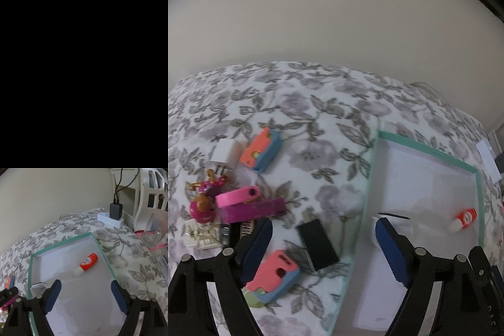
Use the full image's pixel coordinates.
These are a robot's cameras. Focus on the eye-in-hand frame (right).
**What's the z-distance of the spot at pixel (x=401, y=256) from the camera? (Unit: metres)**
0.071 m

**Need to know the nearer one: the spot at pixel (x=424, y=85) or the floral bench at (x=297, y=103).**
the floral bench at (x=297, y=103)

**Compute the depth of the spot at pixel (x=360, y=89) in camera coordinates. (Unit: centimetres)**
32.5 cm

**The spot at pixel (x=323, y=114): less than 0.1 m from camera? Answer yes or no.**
no

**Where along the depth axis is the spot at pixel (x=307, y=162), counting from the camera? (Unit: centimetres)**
22.8 cm

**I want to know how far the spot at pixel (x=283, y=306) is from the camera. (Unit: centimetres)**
13.3 cm

